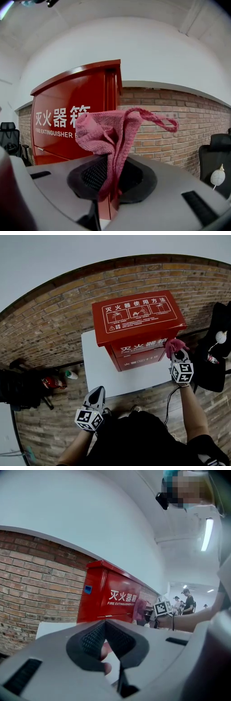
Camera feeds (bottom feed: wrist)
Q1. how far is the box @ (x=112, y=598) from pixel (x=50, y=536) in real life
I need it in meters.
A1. Roughly 0.568 meters.

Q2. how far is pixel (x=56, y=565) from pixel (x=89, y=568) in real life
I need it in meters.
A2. Roughly 0.356 meters.

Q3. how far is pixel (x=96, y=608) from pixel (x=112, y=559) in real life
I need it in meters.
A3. Roughly 0.536 meters.

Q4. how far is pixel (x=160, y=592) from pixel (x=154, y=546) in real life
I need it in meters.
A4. Roughly 1.760 meters.

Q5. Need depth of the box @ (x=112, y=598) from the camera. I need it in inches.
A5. Roughly 11.7 inches.

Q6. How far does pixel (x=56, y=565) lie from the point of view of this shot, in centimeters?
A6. Roughly 42.5 centimeters.

